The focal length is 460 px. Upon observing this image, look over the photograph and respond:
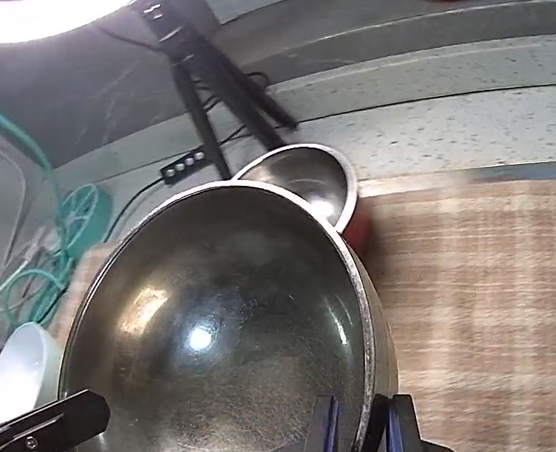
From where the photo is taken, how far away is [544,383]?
19.9cm

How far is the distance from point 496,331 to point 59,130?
23.65 inches

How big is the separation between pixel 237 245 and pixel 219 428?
7.6cm

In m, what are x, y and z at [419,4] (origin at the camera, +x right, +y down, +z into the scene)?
(0.115, -0.200, 0.356)

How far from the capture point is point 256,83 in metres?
0.437

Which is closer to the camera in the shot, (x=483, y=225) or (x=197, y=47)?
(x=483, y=225)

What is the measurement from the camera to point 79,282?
0.472 m

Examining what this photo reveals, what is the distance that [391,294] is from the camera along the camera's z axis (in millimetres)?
277

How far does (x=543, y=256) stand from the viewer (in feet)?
0.785

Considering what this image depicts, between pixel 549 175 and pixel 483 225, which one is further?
pixel 549 175

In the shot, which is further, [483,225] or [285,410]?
[483,225]

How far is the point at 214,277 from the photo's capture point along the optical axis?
195 millimetres

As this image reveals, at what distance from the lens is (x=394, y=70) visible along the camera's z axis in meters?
0.389

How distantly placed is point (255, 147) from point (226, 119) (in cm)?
4.8

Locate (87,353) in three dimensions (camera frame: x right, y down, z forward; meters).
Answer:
(-0.089, 0.054, 0.189)

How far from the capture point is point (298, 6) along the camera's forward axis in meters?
0.456

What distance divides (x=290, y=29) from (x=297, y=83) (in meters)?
0.061

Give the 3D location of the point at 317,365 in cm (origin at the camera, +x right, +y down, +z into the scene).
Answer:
(1.3, 4.9, 15.6)

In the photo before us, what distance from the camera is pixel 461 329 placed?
241 millimetres

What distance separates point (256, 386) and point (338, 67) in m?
0.331

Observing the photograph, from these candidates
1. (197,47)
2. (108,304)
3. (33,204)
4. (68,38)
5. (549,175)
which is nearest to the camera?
(108,304)

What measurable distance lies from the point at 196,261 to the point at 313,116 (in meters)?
0.302

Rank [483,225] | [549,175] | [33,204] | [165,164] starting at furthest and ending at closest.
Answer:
[33,204]
[165,164]
[549,175]
[483,225]
